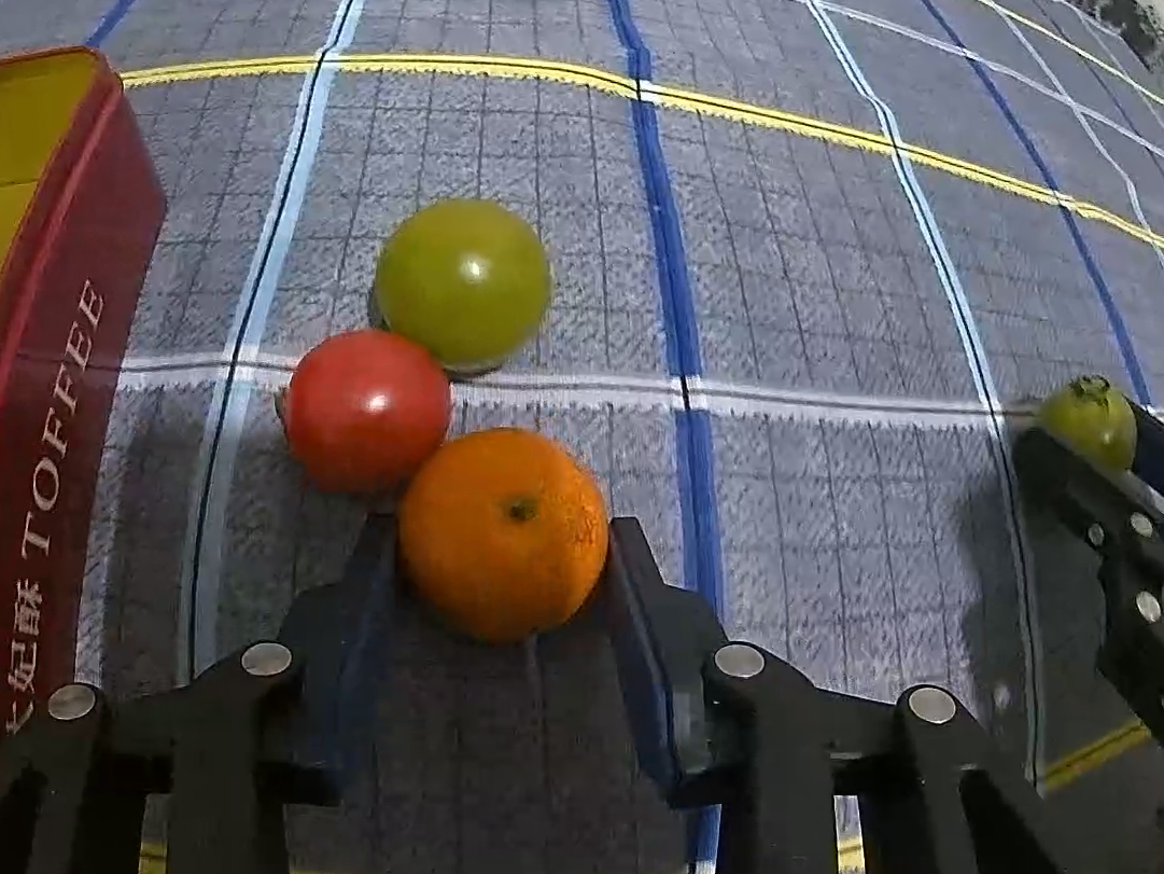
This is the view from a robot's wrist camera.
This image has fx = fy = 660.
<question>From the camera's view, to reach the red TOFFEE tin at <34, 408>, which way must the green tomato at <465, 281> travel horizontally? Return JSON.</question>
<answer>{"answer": "left"}</answer>
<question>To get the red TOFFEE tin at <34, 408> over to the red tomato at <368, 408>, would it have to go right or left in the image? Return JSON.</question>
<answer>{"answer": "right"}</answer>
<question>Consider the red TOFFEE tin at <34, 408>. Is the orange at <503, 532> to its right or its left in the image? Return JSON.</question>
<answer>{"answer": "right"}</answer>
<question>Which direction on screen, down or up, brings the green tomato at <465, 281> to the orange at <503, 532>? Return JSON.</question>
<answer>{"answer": "down"}</answer>
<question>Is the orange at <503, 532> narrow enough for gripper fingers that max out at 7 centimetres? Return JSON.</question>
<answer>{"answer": true}</answer>
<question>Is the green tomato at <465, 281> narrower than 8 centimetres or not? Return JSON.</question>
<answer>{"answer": true}</answer>
